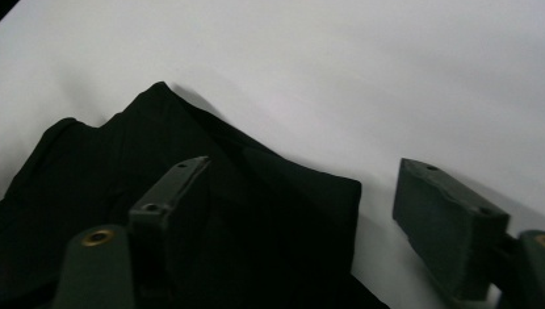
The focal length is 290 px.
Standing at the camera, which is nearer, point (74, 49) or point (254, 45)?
point (254, 45)

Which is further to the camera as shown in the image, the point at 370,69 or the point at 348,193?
the point at 370,69

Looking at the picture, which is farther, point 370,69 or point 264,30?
point 264,30

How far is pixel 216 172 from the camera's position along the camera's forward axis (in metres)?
0.13

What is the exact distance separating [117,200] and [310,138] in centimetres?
11.7

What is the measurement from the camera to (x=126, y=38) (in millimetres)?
243

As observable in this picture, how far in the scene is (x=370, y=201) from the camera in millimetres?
104

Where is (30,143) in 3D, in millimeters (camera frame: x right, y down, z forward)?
(-208, -9, 246)

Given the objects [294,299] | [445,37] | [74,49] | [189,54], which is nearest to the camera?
[294,299]

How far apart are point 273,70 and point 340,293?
0.370ft

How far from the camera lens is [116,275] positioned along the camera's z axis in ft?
0.17

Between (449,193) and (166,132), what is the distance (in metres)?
0.14

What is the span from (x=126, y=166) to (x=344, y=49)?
13.8 cm

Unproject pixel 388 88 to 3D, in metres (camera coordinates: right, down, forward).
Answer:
(0.050, -0.028, 0.122)

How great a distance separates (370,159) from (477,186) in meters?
0.04

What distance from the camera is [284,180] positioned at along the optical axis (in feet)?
0.36

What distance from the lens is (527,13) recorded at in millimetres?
109

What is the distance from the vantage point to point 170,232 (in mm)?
67

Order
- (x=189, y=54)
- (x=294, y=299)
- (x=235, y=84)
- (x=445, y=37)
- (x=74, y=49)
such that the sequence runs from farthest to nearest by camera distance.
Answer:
1. (x=74, y=49)
2. (x=189, y=54)
3. (x=235, y=84)
4. (x=445, y=37)
5. (x=294, y=299)

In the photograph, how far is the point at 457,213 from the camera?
0.07m

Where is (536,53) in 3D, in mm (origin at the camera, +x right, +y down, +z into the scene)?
(96, -37, 102)

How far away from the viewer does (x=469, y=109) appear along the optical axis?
105 mm

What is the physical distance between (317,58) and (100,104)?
0.572 ft
